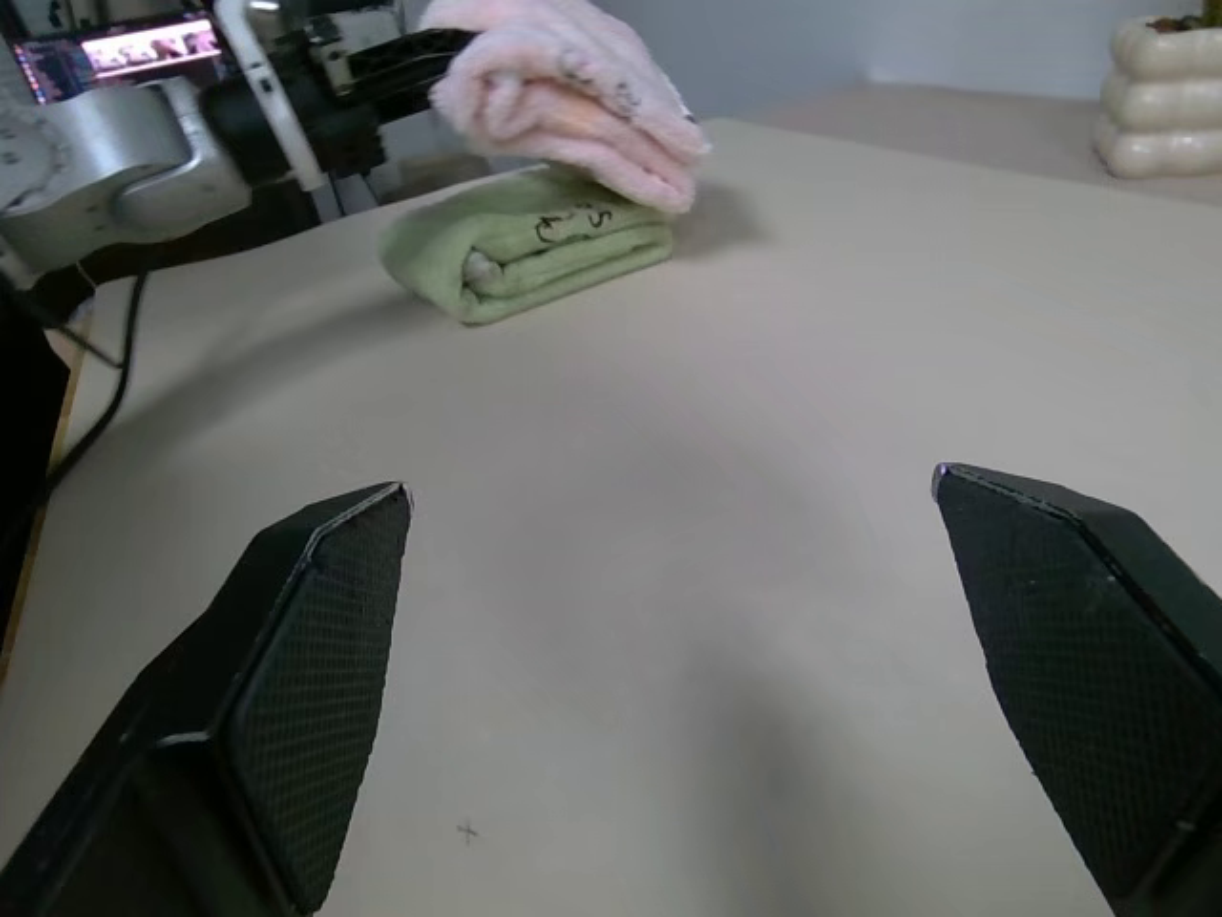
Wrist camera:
[INFO] longest side of the green cloth seen at (516,243) (centimeters): 14
[INFO] real distance the towel seen at (558,85) to the green cloth seen at (516,243) (centimeters): 8
[INFO] the green cloth seen at (516,243) camera depth (centimeters): 42
